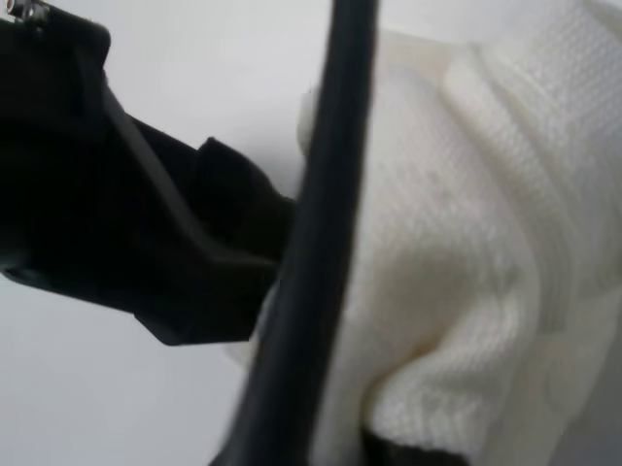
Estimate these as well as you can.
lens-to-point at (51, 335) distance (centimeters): 31.8
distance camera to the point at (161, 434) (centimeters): 26.2
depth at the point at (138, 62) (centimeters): 28.0
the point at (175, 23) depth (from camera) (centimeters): 26.6
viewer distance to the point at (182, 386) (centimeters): 25.5
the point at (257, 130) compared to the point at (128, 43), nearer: point at (257, 130)
